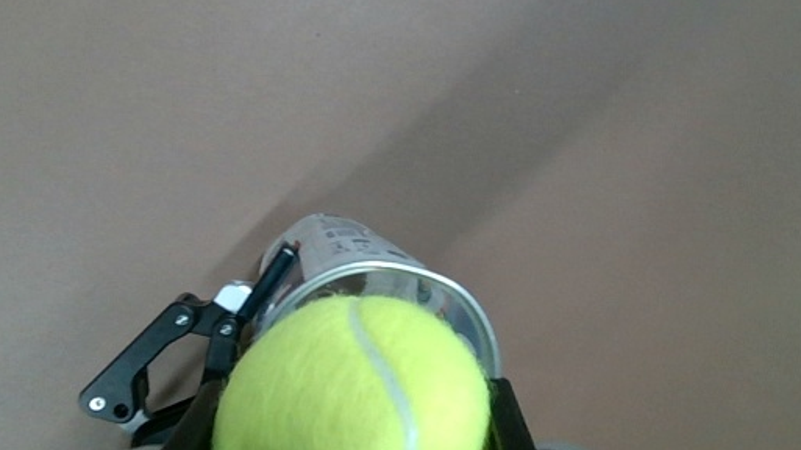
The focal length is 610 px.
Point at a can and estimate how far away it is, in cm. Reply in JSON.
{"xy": [347, 260], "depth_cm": 22.7}
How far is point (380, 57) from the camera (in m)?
0.368
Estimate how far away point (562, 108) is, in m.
0.397
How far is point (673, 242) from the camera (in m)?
0.424
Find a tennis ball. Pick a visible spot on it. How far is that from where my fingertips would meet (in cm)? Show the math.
Where the fingertips would meet: pixel (357, 403), depth: about 16.4 cm
Tennis ball: pixel (353, 414), depth: about 11.5 cm
Forward = object depth - fingertip depth = 11.5 - 16.4 = -4.9 cm
Right of the fingertips: about 0.2 cm
Down from the fingertips: about -1.6 cm
Straight-line distance = sqrt(forward^2 + right^2 + down^2) = sqrt((-4.9)^2 + 0.2^2 + (-1.6)^2) = 5.2 cm
